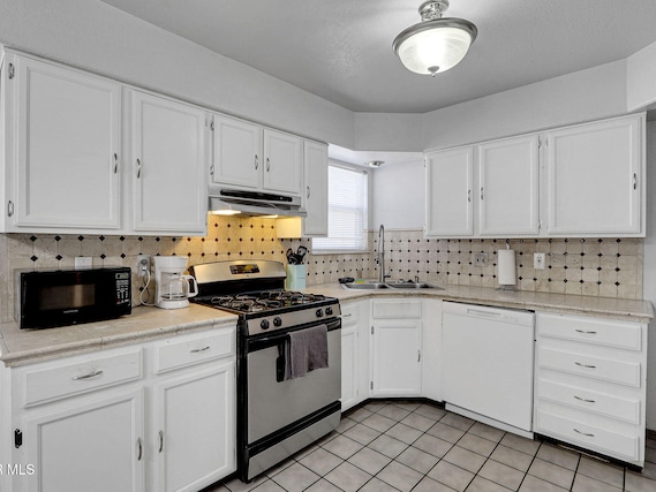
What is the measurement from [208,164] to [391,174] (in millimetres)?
2234

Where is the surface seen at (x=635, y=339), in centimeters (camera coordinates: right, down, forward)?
(179, 54, 212)

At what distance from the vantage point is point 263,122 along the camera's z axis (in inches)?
102

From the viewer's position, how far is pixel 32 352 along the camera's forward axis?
1.35 m

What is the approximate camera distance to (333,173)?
12.1ft

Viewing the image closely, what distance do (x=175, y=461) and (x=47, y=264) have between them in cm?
123

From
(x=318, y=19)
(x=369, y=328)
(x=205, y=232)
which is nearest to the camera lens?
(x=318, y=19)

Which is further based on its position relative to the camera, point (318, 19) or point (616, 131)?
point (616, 131)

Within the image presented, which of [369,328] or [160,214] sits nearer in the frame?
[160,214]

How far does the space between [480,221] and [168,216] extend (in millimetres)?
2367

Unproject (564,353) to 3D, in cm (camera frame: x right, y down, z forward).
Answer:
(152, 69, 235)

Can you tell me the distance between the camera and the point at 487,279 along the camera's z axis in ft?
10.8

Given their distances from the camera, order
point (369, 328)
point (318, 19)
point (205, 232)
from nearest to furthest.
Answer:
point (318, 19)
point (205, 232)
point (369, 328)

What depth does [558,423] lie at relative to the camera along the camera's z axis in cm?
237

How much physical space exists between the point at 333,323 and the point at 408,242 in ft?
5.38

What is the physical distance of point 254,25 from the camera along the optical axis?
2.00 m

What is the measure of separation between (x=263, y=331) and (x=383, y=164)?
2454 millimetres

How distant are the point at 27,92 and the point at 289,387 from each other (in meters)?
2.03

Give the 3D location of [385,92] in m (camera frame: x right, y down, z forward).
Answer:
(0.46, -1.23, 2.89)

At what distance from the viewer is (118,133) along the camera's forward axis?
6.21ft

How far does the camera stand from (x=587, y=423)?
7.42ft

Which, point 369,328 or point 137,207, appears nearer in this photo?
point 137,207

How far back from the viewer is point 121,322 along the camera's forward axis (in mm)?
1817
